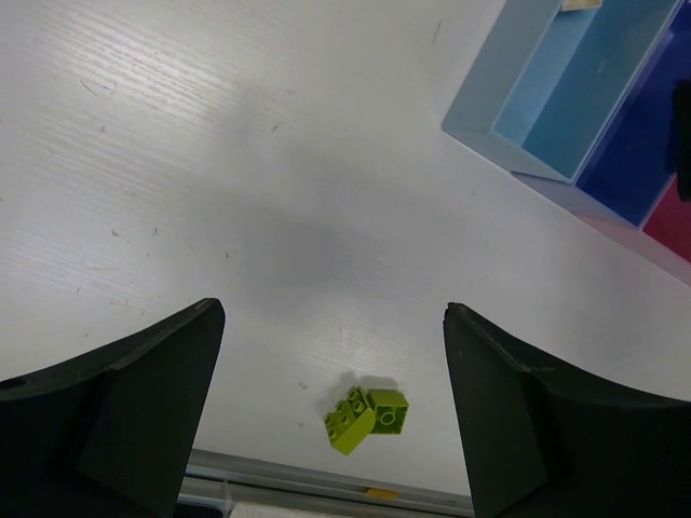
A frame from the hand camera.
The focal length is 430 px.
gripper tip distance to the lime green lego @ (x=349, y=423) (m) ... 0.236
